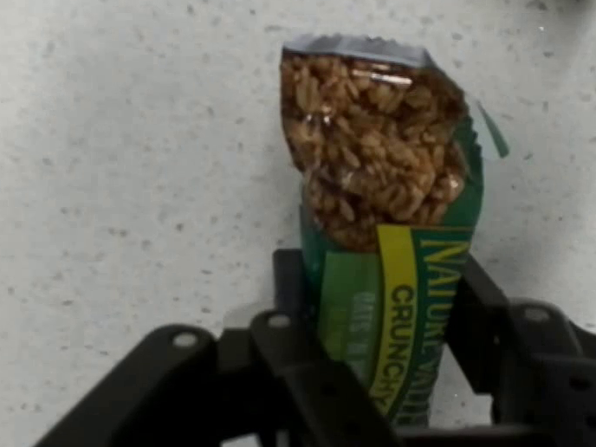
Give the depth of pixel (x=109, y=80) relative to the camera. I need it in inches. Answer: 6.8
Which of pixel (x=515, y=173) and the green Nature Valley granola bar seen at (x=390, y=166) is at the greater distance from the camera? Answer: pixel (x=515, y=173)
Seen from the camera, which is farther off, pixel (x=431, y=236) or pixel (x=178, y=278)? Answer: pixel (x=178, y=278)
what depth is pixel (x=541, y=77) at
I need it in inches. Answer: 7.8
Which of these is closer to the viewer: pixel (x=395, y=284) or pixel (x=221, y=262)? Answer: pixel (x=395, y=284)
